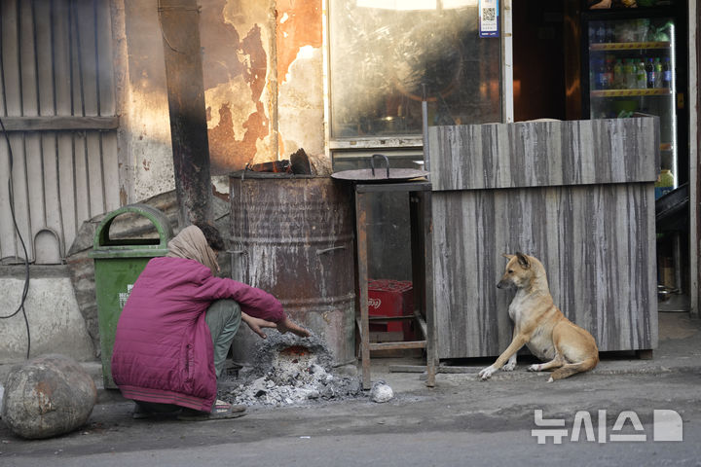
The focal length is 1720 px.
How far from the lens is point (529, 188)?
1328 cm

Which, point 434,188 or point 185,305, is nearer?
point 185,305

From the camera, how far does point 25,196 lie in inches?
597

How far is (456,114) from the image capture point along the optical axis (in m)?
16.1

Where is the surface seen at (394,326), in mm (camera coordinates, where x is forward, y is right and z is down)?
(14586, 377, 791)

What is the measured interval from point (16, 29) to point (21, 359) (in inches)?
113

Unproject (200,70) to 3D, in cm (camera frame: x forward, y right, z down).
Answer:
(1359, -119, -129)

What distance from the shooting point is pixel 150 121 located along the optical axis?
15.0m

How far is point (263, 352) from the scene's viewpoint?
41.9 feet

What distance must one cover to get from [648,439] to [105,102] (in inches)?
279

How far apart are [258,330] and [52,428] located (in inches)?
71.9

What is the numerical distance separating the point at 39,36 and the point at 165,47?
2053mm

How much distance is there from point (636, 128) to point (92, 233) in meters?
4.93

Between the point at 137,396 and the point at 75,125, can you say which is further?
the point at 75,125

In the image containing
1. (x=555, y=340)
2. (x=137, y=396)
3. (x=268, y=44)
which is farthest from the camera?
(x=268, y=44)

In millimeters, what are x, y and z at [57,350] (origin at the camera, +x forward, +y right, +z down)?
(14844, -2531, 1015)

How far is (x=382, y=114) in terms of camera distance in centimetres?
1606

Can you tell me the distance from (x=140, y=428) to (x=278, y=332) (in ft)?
6.37

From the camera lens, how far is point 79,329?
1484 centimetres

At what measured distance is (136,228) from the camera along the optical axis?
15.0 m

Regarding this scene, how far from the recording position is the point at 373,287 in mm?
14883

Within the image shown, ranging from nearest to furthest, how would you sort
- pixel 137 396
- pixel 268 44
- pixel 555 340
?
pixel 137 396 → pixel 555 340 → pixel 268 44
